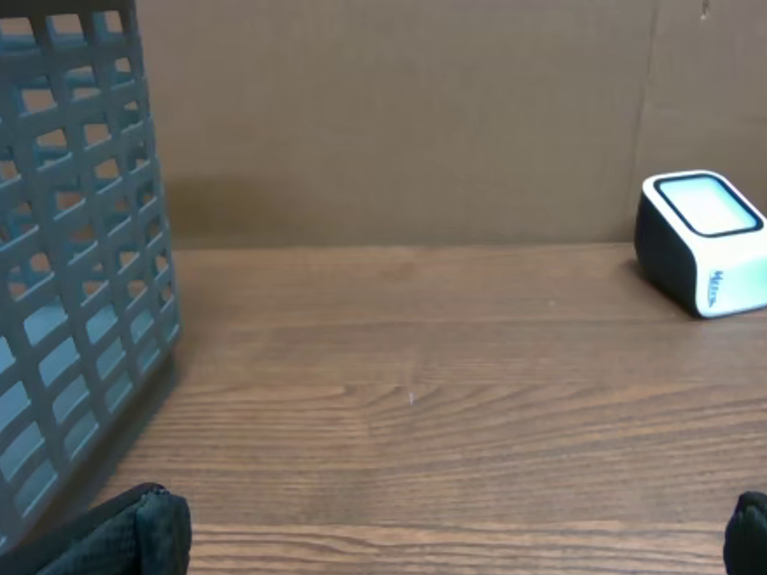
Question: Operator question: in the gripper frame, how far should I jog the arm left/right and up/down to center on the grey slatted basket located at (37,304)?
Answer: Shift 18.6 cm to the left and 3.4 cm down.

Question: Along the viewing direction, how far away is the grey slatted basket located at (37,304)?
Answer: 25.2 cm from the camera.

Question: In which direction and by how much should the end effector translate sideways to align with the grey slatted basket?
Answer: Best guess: 18.6 cm to the left.

